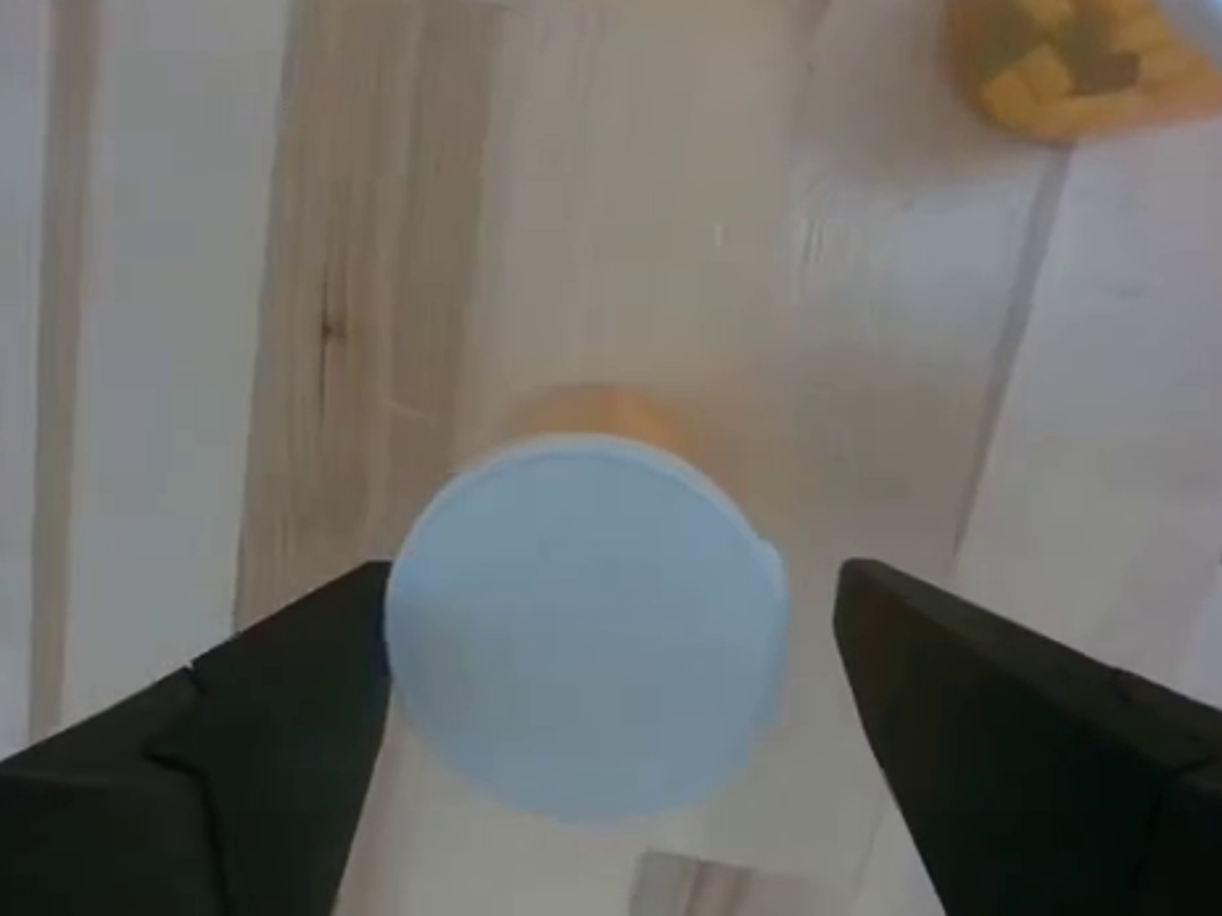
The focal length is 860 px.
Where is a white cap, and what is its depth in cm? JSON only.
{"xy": [584, 624], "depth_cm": 9.3}
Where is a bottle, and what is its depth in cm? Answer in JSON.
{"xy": [1101, 48], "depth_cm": 12.8}
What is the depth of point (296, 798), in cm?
7.5
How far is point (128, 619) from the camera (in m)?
0.177
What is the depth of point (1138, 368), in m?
0.144
